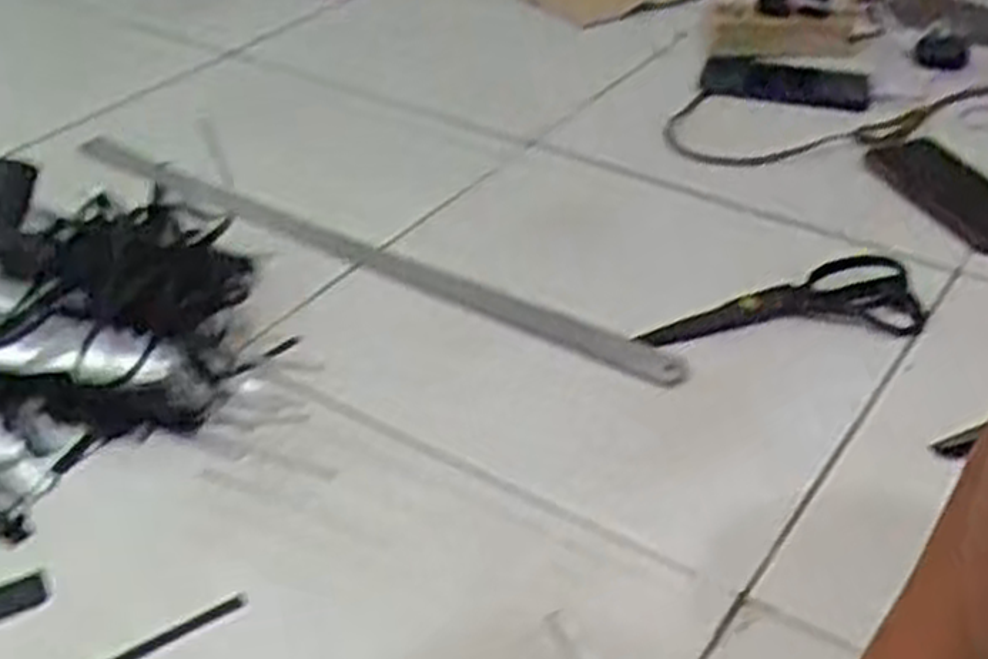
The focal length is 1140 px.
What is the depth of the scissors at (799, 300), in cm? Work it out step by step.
Opposite edges: (638, 337), (924, 326)
Actual size parallel to the image plane ≈ 21.1 cm
Size in the image = √((924 - 638)² + (337 - 326)²) = 286 px
Distance from the camera = focal length × actual size / size in the image = 1140 × 21.1 / 286 = 84.1 cm
